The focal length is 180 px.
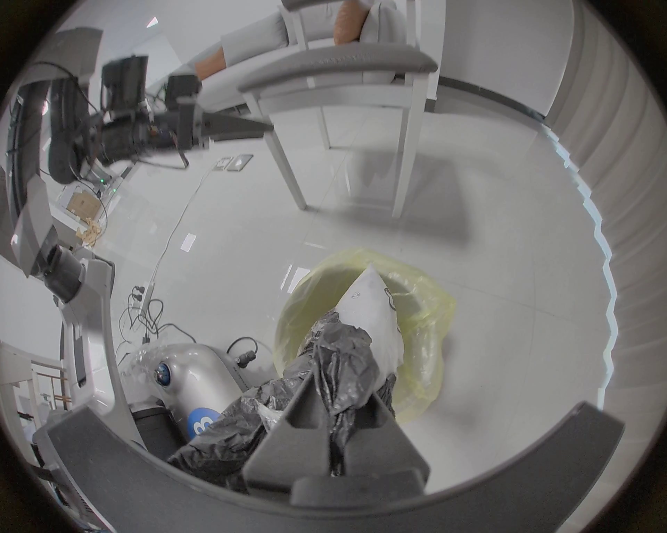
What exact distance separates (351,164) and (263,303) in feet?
2.06

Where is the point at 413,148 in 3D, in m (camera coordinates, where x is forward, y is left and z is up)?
(0.322, -0.170, 0.253)

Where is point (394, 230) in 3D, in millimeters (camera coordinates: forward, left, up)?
(541, -189, 115)

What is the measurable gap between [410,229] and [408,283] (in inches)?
13.88

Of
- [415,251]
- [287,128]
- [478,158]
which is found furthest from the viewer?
[287,128]

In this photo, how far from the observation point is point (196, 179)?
2.907ft

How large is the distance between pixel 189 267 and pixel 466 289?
100.9cm

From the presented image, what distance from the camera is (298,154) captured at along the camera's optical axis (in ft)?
2.53

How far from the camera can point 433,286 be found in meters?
0.23

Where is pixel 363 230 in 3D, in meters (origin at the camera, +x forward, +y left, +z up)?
(0.560, -0.094, 0.117)

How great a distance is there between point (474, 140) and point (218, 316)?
1.39 metres

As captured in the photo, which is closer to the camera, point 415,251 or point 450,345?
point 450,345

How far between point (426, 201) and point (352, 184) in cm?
27.5

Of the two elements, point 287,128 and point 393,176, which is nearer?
point 393,176

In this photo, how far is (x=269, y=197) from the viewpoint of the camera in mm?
689

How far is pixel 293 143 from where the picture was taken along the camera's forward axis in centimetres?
82.0

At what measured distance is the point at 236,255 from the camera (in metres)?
0.61

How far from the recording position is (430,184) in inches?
23.13

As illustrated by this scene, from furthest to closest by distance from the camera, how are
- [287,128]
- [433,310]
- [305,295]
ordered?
1. [287,128]
2. [305,295]
3. [433,310]

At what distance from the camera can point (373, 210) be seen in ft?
1.91

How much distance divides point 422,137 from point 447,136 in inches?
5.39

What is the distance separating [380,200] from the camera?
59.2 cm

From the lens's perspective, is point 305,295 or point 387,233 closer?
point 305,295
